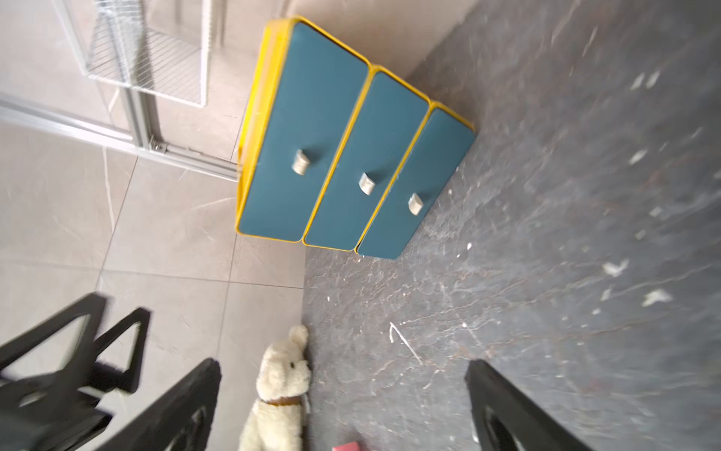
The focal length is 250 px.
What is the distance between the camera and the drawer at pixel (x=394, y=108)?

Roughly 0.237 meters.

